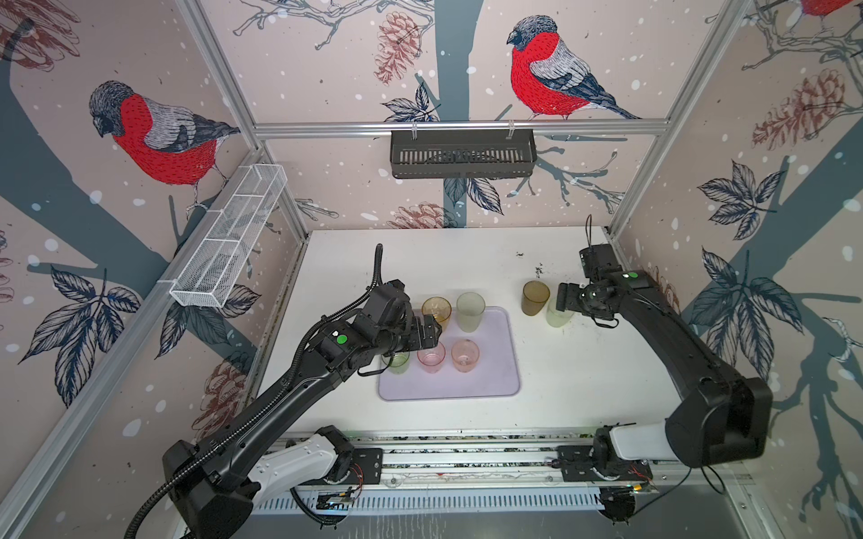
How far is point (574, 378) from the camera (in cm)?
87.7
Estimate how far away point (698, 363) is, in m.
0.448
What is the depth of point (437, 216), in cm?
122.2
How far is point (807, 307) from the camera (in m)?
0.589
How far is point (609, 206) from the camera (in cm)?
119.5
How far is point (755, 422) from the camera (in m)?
0.416
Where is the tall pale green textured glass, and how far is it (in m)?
(469, 313), 0.935 m
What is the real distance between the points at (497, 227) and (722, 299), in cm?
69.2
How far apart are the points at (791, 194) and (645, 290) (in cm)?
35.4
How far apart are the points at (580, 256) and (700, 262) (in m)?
0.382
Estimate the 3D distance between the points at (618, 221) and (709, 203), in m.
0.409
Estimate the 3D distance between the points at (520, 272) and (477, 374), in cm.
39.3
